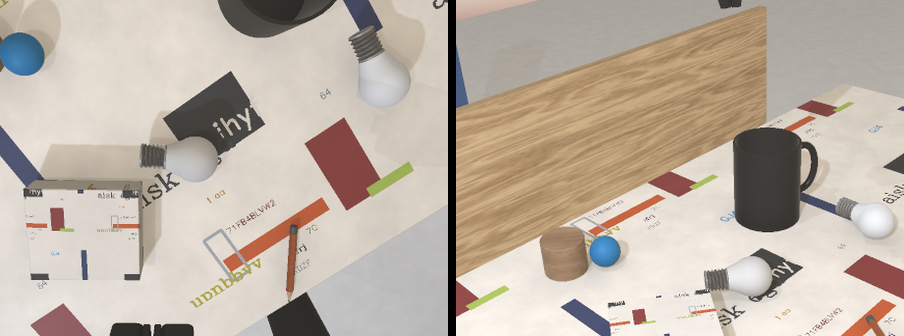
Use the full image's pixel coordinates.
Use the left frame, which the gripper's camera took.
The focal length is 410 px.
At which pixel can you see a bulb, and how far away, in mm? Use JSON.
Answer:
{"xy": [183, 158], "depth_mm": 400}

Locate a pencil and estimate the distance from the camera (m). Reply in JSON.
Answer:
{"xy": [291, 261], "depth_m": 0.472}

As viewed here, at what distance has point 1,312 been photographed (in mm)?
465

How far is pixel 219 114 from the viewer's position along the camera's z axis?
0.436 m

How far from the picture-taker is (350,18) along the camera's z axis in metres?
0.426

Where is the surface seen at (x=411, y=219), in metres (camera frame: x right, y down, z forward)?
(0.215, 0.059, 0.482)

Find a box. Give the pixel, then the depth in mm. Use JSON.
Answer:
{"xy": [84, 229], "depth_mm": 413}

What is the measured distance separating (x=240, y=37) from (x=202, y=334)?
343 mm

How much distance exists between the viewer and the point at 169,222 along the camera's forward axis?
45.8 cm

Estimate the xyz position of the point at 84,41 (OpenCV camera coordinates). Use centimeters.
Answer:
(-14.0, -12.6, 40.9)

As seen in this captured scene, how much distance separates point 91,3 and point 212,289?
13.19 inches

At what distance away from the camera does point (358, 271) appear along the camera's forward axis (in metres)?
1.426

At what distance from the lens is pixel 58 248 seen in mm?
415

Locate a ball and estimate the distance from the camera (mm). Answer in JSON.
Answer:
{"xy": [21, 54], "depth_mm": 370}

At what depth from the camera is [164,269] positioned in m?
0.470

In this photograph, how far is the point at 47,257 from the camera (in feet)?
1.364

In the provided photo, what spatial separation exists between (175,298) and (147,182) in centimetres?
14.4
